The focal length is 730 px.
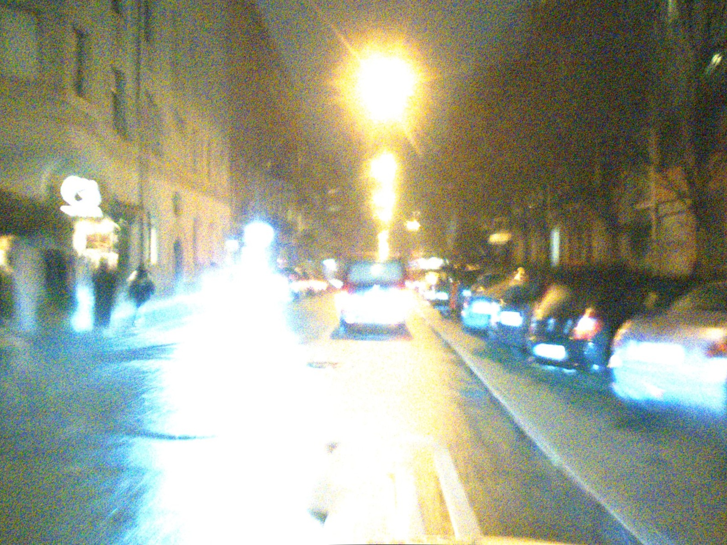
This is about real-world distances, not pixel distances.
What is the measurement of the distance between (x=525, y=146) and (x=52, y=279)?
18236mm

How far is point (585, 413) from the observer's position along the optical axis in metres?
8.26

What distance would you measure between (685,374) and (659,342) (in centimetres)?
59

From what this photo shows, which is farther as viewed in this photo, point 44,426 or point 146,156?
point 146,156

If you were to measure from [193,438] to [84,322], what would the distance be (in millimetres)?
14442

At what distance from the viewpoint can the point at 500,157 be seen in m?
34.2

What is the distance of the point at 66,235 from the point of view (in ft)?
60.4

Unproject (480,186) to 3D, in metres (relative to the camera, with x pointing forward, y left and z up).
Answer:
(41.59, -6.64, 4.66)

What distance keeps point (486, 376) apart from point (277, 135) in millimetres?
45852

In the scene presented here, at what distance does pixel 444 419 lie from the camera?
814 cm

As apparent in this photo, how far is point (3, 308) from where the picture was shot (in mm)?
16704

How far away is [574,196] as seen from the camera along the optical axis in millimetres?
27220

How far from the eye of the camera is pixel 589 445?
6.82 meters

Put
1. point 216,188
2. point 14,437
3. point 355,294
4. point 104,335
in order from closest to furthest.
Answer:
point 14,437 → point 104,335 → point 355,294 → point 216,188

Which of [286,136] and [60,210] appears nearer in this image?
[60,210]

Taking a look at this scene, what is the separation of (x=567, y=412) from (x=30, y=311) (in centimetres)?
1450

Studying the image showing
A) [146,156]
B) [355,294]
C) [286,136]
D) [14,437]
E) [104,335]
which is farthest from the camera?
[286,136]

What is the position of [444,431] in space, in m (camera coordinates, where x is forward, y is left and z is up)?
(7.43, -0.82, -1.54)

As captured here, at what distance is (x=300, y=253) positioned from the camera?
5474cm

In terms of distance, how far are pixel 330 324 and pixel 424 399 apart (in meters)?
9.82

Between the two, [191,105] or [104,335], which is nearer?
[104,335]

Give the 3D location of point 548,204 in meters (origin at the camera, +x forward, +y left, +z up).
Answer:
(33.60, -8.52, 3.00)

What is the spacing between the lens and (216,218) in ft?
120
